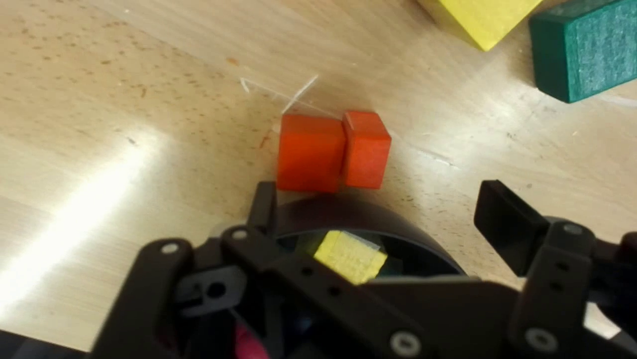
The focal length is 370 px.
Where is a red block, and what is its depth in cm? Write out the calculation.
Location: (312, 136)
Edges: (308, 191), (314, 117)
Apparent size = √((314 - 308)² + (191 - 117)²) = 74 px
Real size ≈ 3.9 cm
Distance from the camera = focal length × real size / apparent size = 370 × 3.9 / 74 = 19.5 cm
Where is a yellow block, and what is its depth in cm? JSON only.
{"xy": [346, 253], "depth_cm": 20.5}
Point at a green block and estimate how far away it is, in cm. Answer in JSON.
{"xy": [584, 30], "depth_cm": 16.3}
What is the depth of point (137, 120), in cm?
20.0
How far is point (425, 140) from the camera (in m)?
0.215
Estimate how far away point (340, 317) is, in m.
0.072
